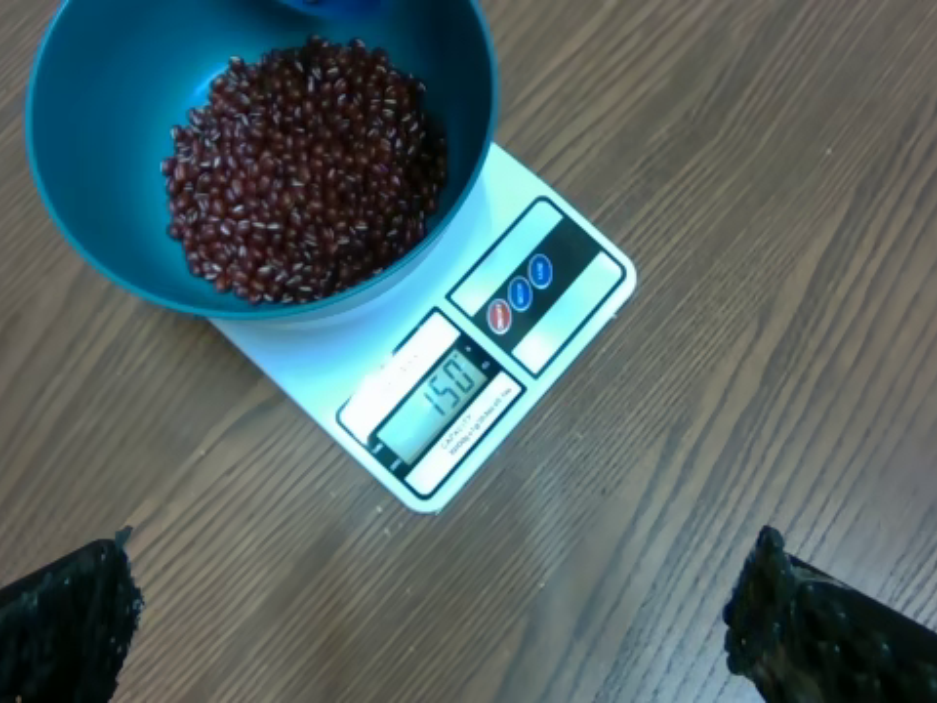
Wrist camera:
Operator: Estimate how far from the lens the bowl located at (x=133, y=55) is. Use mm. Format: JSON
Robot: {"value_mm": 259}
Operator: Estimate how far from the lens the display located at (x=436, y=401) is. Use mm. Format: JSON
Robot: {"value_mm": 282}
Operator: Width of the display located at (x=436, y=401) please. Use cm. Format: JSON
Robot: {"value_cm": 2.2}
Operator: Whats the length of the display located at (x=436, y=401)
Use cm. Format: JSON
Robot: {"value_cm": 5.2}
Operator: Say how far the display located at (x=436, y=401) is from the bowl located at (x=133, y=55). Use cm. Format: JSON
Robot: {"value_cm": 19.1}
